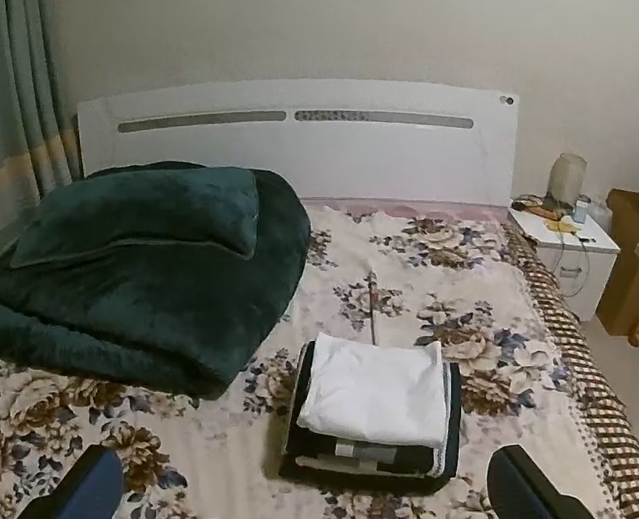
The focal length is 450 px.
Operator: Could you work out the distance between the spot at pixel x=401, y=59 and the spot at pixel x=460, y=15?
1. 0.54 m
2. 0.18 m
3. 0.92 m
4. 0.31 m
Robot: 4
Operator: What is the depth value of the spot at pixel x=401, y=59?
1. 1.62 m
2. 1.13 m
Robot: 1
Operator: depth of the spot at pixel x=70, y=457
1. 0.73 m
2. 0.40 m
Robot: 1
